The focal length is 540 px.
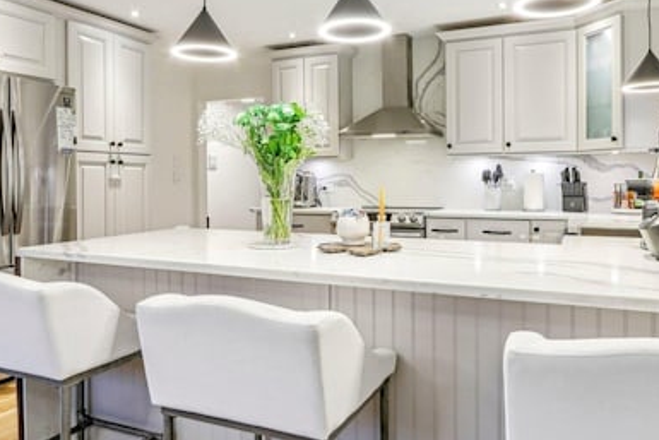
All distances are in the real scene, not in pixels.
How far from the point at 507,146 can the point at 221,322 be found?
3.24 meters

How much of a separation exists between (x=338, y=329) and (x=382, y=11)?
3.21m

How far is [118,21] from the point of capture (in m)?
4.21

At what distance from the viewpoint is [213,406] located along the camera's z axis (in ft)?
4.56

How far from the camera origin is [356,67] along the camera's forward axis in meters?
4.87

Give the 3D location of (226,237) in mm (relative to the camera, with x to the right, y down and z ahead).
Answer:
(-457, 70, 2488)

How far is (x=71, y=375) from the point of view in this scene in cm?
171

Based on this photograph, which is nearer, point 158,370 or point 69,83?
point 158,370

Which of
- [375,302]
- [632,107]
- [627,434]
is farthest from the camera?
[632,107]

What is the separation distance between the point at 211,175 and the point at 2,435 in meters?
3.07

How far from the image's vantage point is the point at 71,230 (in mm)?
3711

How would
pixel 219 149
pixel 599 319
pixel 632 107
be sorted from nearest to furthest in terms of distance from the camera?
1. pixel 599 319
2. pixel 632 107
3. pixel 219 149

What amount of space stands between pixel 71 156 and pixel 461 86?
2.86 meters

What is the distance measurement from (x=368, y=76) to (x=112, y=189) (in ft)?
7.73

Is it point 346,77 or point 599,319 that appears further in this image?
point 346,77

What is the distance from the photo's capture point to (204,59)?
2.44 meters

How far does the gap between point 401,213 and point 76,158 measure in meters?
2.35

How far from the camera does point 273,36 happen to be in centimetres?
467

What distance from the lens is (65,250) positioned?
2.12m

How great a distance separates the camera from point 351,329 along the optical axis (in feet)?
4.36

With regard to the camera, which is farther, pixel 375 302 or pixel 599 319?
pixel 375 302

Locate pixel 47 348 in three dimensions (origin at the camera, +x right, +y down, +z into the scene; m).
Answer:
(-0.82, 0.37, 1.67)

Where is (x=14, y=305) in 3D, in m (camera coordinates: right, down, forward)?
(-0.91, 0.24, 1.67)
